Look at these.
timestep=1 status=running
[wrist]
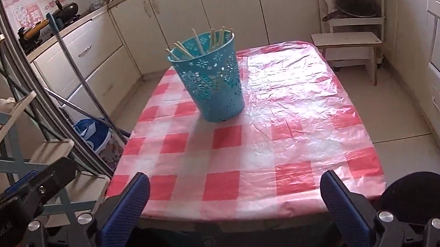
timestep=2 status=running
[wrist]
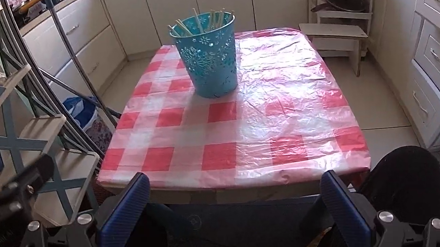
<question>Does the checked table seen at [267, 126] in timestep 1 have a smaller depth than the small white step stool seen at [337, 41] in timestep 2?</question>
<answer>Yes</answer>
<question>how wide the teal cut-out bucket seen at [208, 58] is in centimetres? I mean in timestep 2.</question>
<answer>Approximately 11cm</answer>
